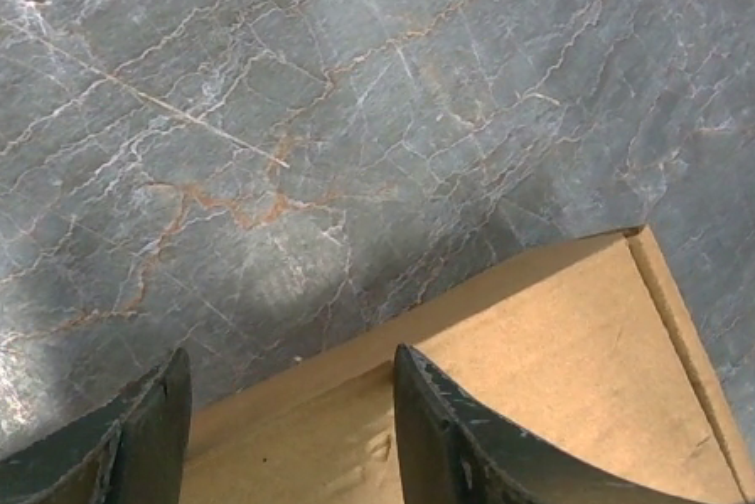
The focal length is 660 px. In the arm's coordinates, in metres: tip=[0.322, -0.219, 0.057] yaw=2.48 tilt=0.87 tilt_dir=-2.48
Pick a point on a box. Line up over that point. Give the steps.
Box: pixel (572, 337)
Going straight down, the gripper lands at: (246, 342)
Gap right in the image ≈ 0.072 m
Gap up in the image ≈ 0.005 m
Image right, in the arm's axes = (cos(yaw), sin(yaw)) = (cos(2.48), sin(2.48)) = (-0.789, 0.614)
Image up, in the arm's axes = (-sin(yaw), cos(yaw)) = (-0.614, -0.789)
Move = gap right · image right + gap up · image up = 0.072 · (-0.789, 0.614) + 0.005 · (-0.614, -0.789) = (-0.060, 0.040) m
Target = tip + move = (0.322, -0.219) + (-0.060, 0.040) = (0.262, -0.179) m
Length of the move = √((-0.060)² + 0.040²) = 0.072 m
Already lined up (within 0.02 m)? 0.072 ≥ 0.02, so no
